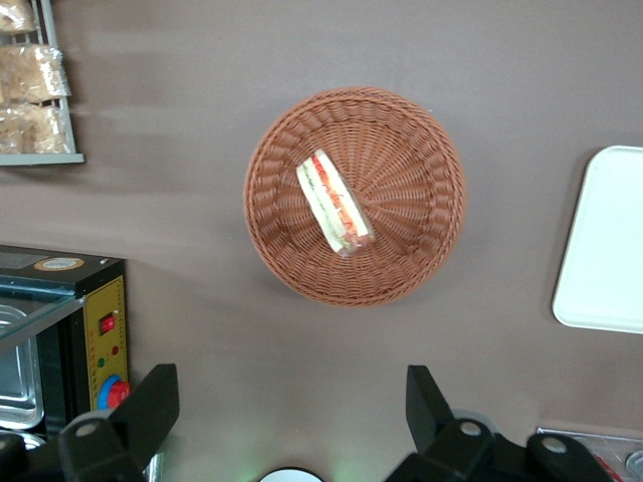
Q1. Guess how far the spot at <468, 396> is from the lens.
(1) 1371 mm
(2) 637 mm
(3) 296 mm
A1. 2

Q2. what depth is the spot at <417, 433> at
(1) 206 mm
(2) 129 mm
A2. 2

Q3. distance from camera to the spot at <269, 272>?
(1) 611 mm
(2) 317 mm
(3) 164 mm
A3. 1

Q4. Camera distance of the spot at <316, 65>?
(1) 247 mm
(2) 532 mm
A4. 2

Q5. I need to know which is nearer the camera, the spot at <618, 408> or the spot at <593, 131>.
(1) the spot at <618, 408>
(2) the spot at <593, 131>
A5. 2

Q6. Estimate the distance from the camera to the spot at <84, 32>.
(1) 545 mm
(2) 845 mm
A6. 1

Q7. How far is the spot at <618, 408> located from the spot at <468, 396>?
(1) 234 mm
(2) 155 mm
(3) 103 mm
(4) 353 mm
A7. 1

